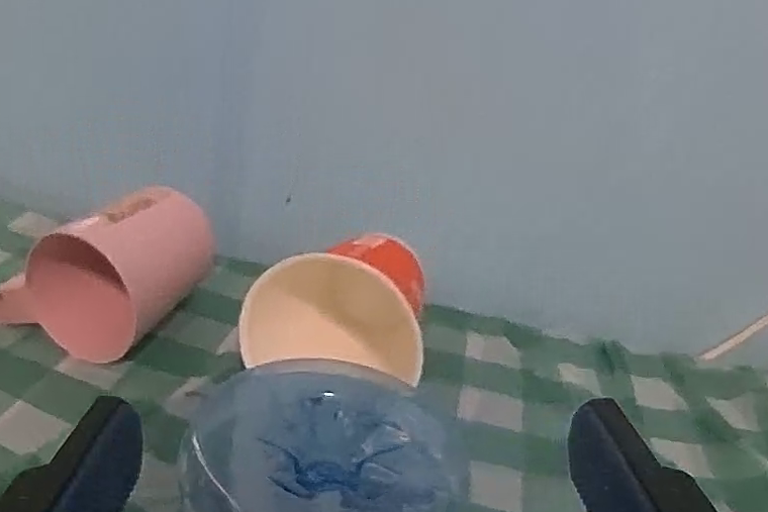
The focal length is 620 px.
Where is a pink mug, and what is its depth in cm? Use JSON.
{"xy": [99, 283], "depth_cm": 35.3}
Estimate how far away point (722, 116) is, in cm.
34.4
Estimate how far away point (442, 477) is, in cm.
13.6
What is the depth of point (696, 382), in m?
0.368
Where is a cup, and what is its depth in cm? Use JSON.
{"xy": [312, 305], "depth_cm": 31.7}
